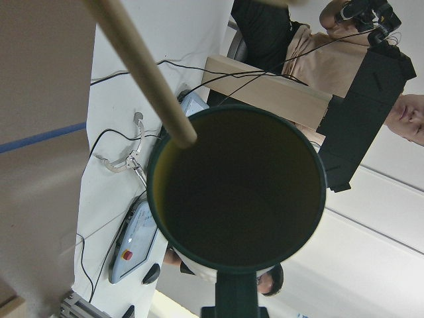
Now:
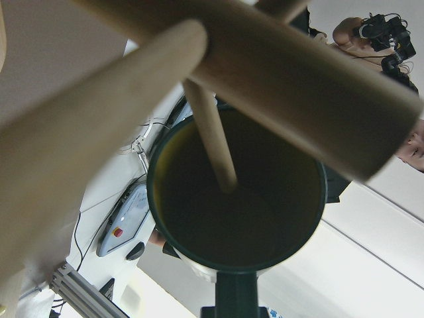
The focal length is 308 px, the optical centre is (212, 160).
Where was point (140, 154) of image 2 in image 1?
[137, 170]
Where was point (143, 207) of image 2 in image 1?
[150, 225]
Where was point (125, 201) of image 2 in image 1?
[130, 221]
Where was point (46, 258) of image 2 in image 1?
[48, 289]
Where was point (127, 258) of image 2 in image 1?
[143, 282]
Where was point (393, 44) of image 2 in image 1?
[376, 20]
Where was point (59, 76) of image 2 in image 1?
[25, 87]
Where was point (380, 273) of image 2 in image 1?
[408, 260]
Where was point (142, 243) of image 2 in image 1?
[156, 264]
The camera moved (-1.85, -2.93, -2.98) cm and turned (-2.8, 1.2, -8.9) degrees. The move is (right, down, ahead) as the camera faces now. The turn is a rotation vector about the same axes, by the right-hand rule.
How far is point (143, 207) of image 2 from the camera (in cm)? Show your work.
In image 1: (150, 225)
Lens distortion: small
With the camera's turn undone = (150, 225) rotated by (2.8, -1.2, 8.9) degrees = (136, 199)
Disparity in y = 199 - 207 = -8 px, too small to triangulate
Depth by eye ~ 108.8 cm
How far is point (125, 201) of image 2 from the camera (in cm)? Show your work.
In image 1: (130, 221)
Lens distortion: small
With the camera's turn undone = (130, 221) rotated by (2.8, -1.2, 8.9) degrees = (116, 192)
Disparity in x = 116 - 125 = -9 px, too small to triangulate
Depth by eye ~ 95.0 cm
